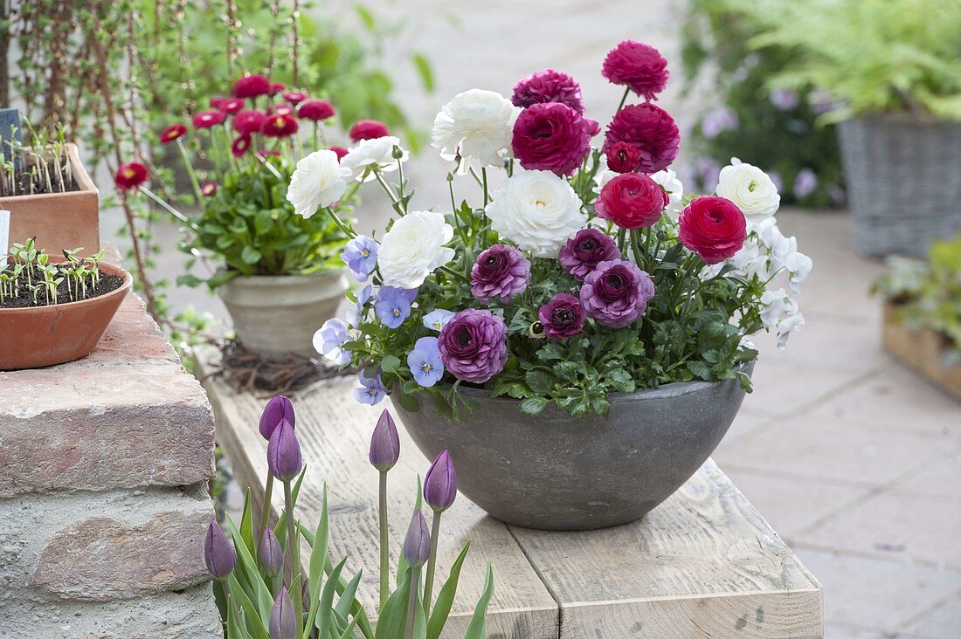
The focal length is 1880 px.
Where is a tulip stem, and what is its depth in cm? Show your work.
Pixel: (293, 560)
Endpoints: (287, 482), (300, 635)
Size in the image = sqrt((300 - 287)**2 + (635 - 482)**2) = 154 px
Actual size ~ 11.3 cm
Depth = focal length * actual size / size in the image = 1880 * 11.3 / 154 = 137.9 cm
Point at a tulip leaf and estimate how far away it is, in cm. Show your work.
Pixel: (318, 561)
Endpoints: (313, 627), (326, 484)
Size in the image = sqrt((326 - 313)**2 + (627 - 484)**2) = 144 px
Actual size ~ 10.8 cm
Depth = focal length * actual size / size in the image = 1880 * 10.8 / 144 = 141.0 cm
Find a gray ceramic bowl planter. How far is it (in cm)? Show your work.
Pixel: (578, 454)
Endpoints: (429, 456), (722, 436)
Size in the image = sqrt((722 - 429)**2 + (456 - 436)**2) = 294 px
Actual size ~ 23.6 cm
Depth = focal length * actual size / size in the image = 1880 * 23.6 / 294 = 150.9 cm
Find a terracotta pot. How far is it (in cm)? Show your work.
Pixel: (282, 309)
Endpoints: (231, 318), (343, 298)
Size in the image = sqrt((343 - 231)**2 + (318 - 298)**2) = 114 px
Actual size ~ 11.9 cm
Depth = focal length * actual size / size in the image = 1880 * 11.9 / 114 = 196.2 cm
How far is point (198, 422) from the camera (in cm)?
136.9
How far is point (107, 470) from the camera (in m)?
1.361
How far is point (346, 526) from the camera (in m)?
1.618
